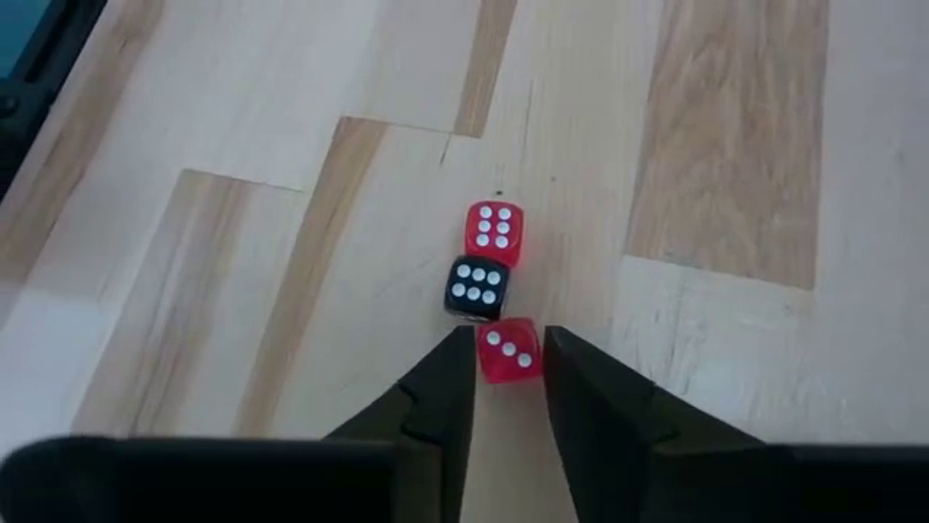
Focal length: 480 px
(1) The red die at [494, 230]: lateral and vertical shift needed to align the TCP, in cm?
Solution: left by 0.5, then up by 2.3
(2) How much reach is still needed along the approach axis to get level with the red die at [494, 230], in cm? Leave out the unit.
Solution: 1.5
